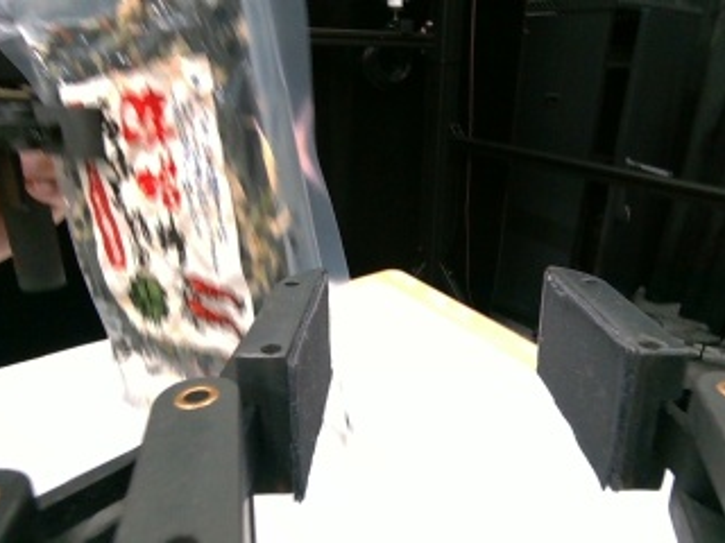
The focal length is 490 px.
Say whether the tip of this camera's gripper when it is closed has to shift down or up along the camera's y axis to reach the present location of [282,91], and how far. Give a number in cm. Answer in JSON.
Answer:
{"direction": "up", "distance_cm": 7.0}

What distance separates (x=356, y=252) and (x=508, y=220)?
56.8 cm

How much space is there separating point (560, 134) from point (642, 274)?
85.5 centimetres

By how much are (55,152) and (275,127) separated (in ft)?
0.395

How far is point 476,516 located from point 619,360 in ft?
1.157

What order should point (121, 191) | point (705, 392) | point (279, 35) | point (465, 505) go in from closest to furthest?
point (705, 392), point (279, 35), point (121, 191), point (465, 505)

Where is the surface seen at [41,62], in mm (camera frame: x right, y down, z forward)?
(-149, -98, 237)

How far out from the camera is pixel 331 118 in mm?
1438

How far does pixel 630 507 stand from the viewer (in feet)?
1.229

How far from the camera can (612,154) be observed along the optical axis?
1.490 metres

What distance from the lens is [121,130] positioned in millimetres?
215

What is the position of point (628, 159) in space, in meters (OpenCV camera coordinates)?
(0.835, -0.352, 1.488)

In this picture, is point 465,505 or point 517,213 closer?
point 465,505

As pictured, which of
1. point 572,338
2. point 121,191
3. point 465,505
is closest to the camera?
point 572,338

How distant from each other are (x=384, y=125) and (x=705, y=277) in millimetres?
1391

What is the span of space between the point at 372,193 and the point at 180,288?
1.411 m

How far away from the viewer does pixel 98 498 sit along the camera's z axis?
0.205 ft

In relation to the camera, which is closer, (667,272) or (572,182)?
(572,182)

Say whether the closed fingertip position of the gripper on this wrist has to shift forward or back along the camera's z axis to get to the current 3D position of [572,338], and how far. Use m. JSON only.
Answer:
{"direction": "back", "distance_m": 0.025}

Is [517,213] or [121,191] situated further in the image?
[517,213]

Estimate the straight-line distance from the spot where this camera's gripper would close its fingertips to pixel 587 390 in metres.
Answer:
0.040

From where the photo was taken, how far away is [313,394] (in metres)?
0.084

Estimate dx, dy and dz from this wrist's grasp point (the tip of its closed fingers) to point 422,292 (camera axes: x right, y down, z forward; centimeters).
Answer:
(7.5, 2.6, 62.7)

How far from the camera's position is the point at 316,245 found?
0.190 m

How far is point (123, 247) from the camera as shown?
9.57 inches

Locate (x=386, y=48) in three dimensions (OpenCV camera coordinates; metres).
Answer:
(0.072, -0.655, 1.440)

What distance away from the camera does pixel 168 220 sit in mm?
218
